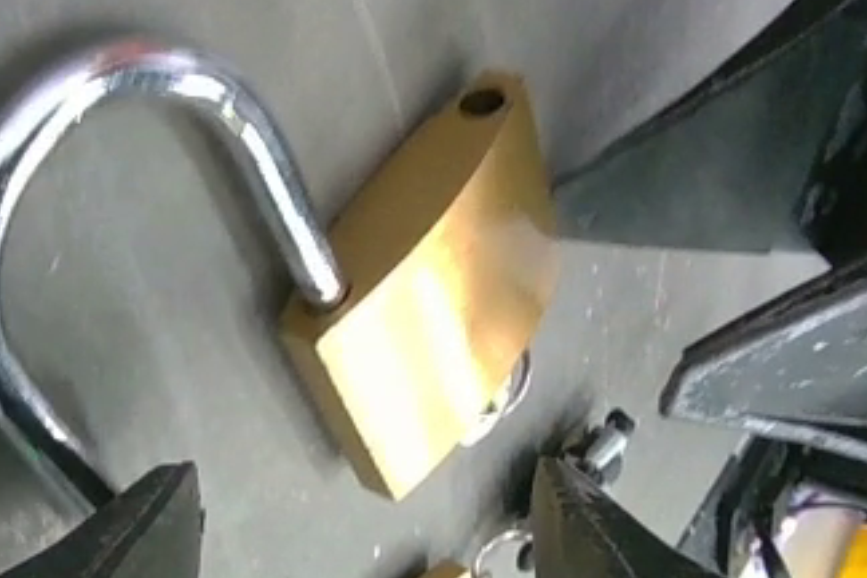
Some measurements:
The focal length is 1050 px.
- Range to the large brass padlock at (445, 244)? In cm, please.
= 18.0
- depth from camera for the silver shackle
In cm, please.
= 13.2
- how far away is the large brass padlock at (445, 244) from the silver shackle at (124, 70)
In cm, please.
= 6.8
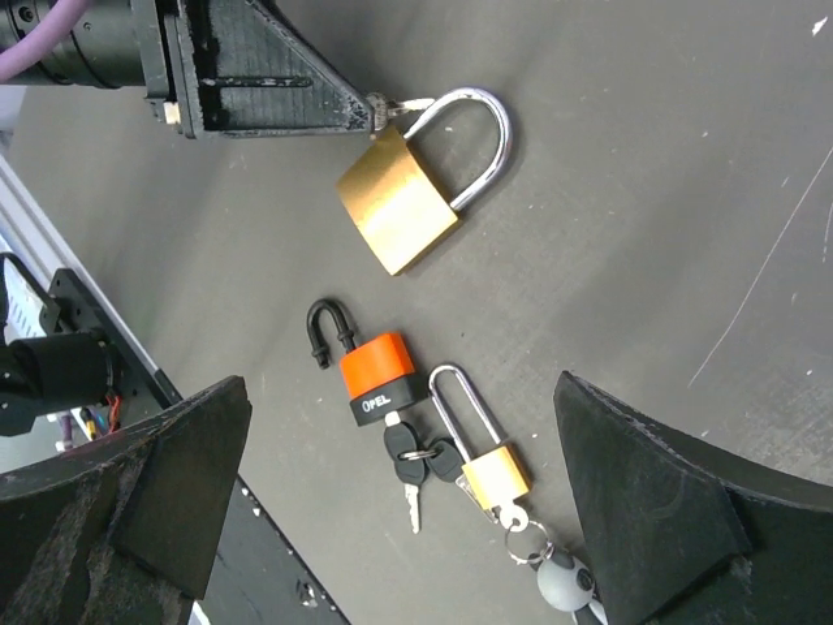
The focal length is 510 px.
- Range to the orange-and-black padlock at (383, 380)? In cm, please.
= 28.2
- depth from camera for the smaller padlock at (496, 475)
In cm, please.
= 26.5
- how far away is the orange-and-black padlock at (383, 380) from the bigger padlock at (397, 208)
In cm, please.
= 9.4
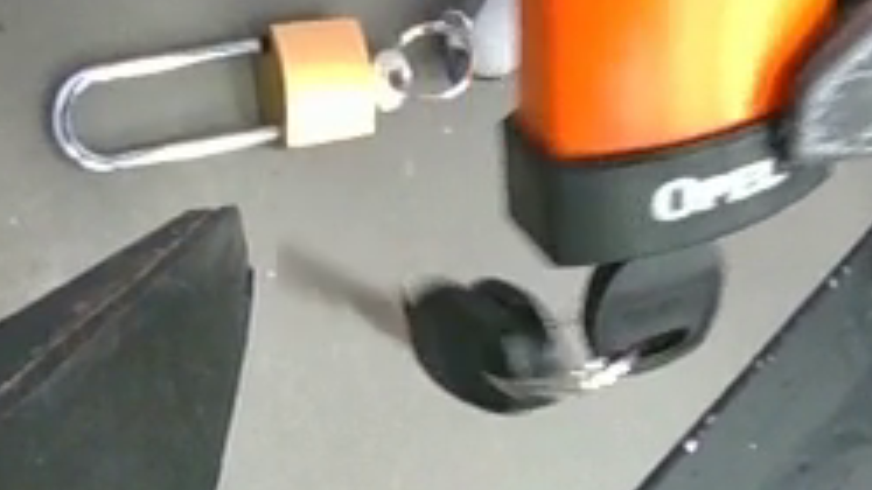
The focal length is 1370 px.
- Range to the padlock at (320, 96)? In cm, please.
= 33.0
